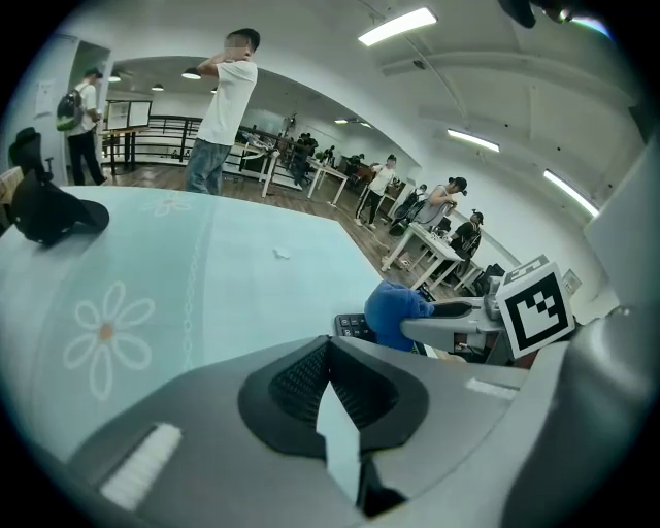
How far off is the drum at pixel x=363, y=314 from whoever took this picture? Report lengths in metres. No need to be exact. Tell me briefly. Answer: I can't spot any drum.
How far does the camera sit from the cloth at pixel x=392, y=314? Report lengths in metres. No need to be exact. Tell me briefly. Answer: It's 0.2 m away.
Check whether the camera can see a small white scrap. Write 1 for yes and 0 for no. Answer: 1
